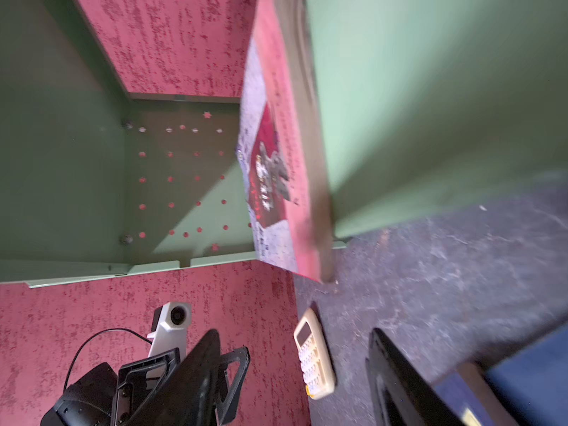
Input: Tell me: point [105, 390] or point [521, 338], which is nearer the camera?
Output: The nearer one is point [521, 338].
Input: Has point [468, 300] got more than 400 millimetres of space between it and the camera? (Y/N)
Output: N
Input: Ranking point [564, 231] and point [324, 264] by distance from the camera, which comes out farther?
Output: Probably point [564, 231].
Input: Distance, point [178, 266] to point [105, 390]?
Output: I'd say 178 millimetres.
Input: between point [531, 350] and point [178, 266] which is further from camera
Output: Point [178, 266] is further away.
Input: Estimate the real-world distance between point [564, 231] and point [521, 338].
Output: The distance is about 66 millimetres.
